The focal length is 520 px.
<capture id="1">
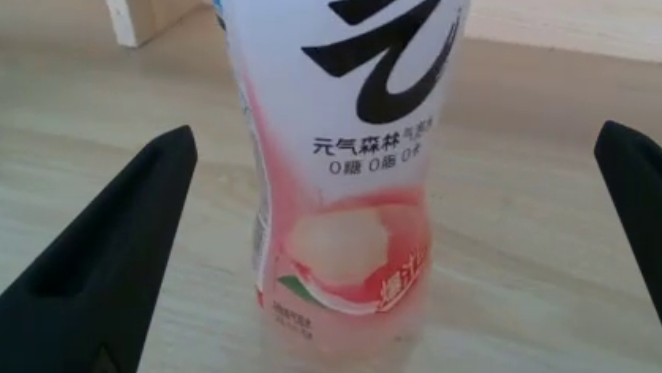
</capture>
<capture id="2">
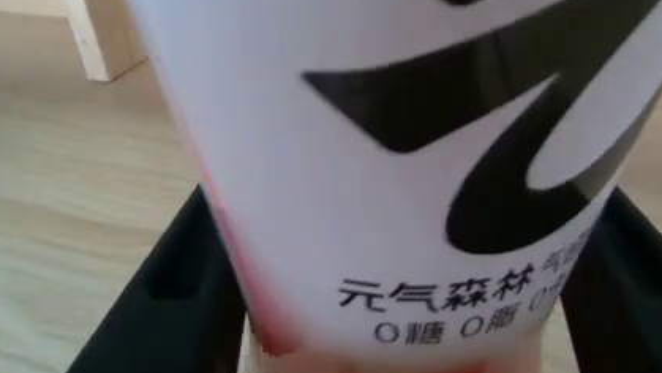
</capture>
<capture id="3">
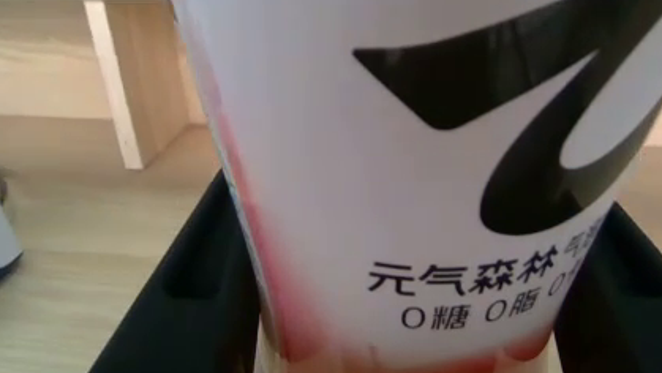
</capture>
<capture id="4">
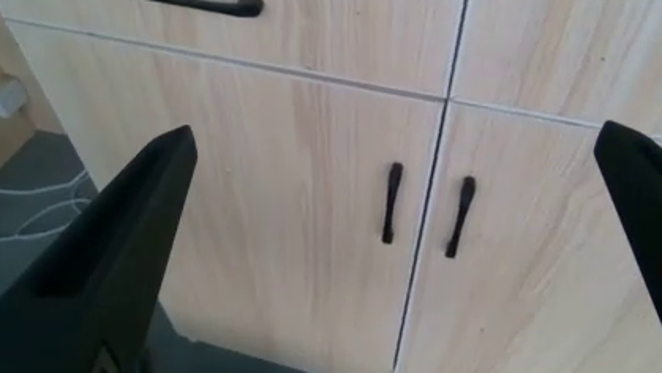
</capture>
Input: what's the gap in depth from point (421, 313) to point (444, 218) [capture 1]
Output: 4.3 cm
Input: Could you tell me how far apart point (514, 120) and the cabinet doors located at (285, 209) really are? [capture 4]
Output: 29.9 cm
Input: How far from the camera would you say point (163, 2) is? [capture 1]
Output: 44.1 cm
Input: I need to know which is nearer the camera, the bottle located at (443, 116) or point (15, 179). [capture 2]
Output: the bottle located at (443, 116)
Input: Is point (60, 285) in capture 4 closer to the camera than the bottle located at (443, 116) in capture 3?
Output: no
